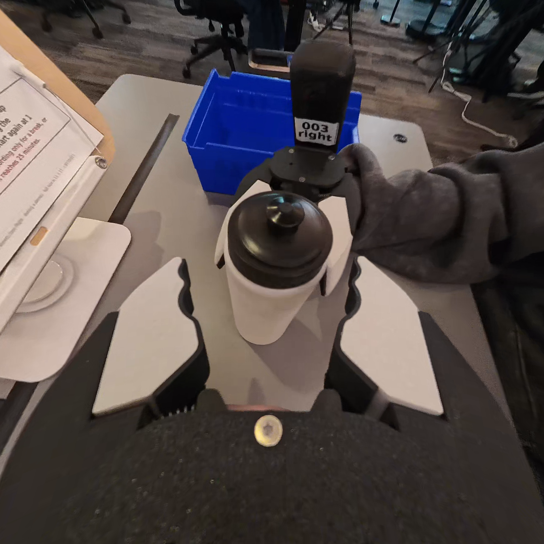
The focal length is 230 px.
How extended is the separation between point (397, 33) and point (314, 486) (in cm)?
412.9

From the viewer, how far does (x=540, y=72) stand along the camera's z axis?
1945 millimetres

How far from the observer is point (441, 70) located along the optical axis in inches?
88.05

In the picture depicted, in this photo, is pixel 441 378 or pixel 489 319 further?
pixel 489 319

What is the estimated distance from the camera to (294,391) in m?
0.282

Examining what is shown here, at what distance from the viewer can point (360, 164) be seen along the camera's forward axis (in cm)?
28.9

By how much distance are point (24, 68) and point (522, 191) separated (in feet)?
1.929

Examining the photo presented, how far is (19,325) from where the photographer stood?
0.282 metres

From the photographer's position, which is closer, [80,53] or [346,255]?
[346,255]

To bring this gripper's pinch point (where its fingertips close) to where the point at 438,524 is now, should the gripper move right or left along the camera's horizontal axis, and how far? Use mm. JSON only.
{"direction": "right", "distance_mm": 29}

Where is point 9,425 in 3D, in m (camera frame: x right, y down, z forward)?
(-0.277, 0.162, 0.241)

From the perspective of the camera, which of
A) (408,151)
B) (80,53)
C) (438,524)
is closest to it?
(438,524)

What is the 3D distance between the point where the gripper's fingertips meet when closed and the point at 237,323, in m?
0.133

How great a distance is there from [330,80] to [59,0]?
3395mm

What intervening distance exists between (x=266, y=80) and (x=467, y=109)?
2.614m

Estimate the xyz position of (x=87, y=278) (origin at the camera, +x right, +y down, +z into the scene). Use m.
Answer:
(-0.256, 0.009, 0.317)

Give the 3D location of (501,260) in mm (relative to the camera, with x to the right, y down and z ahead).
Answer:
(374, -19, 373)

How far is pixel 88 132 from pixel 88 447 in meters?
0.320

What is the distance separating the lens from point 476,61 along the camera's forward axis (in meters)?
2.268

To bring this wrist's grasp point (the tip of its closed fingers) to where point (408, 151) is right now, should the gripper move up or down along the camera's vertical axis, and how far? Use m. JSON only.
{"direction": "up", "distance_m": 0.271}

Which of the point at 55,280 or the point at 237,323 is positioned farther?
the point at 55,280

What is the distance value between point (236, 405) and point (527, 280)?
49.6 cm

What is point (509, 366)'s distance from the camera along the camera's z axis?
34.1cm

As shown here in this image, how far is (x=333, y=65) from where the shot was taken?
15.3cm

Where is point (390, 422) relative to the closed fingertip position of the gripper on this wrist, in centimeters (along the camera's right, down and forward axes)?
(3.1, 4.8, -8.5)

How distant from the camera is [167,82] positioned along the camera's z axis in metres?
0.561

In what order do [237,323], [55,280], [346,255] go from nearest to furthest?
[346,255] < [237,323] < [55,280]
